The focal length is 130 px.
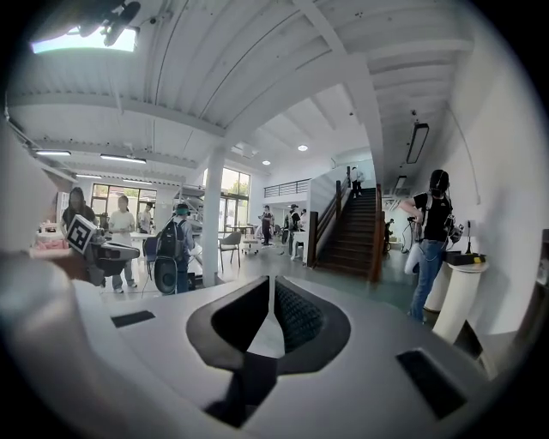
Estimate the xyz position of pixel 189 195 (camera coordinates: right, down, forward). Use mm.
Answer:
(-1578, -370, 2246)

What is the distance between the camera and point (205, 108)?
1460 millimetres

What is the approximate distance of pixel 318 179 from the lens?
329.9 cm

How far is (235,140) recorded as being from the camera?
6.368 ft

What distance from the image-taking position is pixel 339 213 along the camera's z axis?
424.0 cm

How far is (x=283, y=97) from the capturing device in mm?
1141

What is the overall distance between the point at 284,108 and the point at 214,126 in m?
1.276

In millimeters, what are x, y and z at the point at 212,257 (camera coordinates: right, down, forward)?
(-1101, 792, 2242)

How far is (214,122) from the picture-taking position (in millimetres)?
1783

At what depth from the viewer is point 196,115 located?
156.7cm

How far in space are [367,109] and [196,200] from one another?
9.854 ft

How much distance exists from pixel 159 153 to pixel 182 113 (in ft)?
6.195

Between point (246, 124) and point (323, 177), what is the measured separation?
2724mm

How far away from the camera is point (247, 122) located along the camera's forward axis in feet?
5.201

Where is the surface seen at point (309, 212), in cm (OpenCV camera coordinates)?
(87.2, -7.0, 293.8)

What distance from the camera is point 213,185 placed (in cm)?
225.5

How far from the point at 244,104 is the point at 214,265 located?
2704 mm
